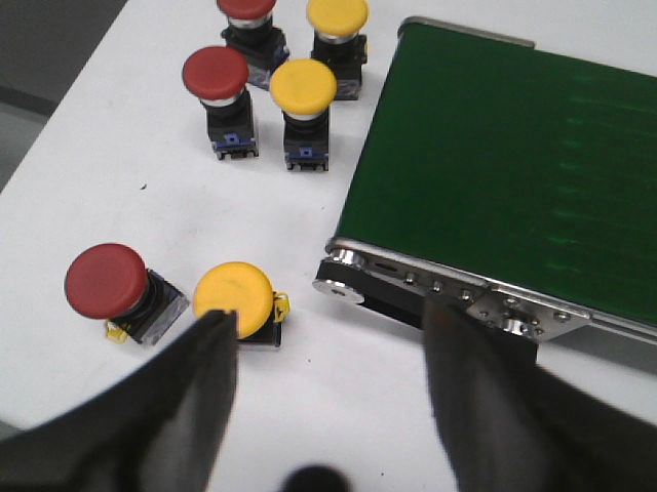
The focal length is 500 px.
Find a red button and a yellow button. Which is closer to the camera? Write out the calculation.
Red button: pixel (106, 281), depth: about 24.3 cm
Yellow button: pixel (304, 84), depth: about 28.8 cm
Compare the depths: 24.3 < 28.8
Answer: red button
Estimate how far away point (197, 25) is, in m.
0.404
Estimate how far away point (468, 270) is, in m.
0.249
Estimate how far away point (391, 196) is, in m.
0.266
